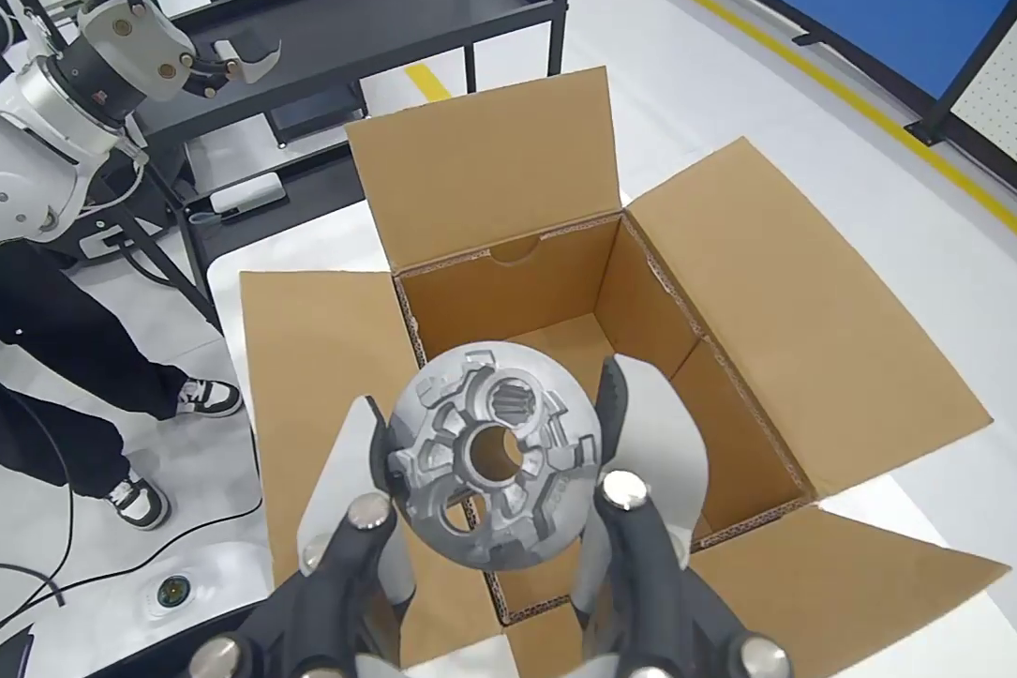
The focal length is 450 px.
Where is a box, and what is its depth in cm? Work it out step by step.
Position in the image: (811, 385)
Edge pixels: (241, 283), (969, 432)
Span in the image = √((969 − 241)² + (432 − 283)²) = 743 px
Real span ≈ 53.1 cm
Distance from the camera = focal length × real span ÷ span in the image = 450 × 53.1 ÷ 743 = 32.2 cm
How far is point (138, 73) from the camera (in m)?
0.315
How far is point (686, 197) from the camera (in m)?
0.409
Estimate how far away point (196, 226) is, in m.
0.961
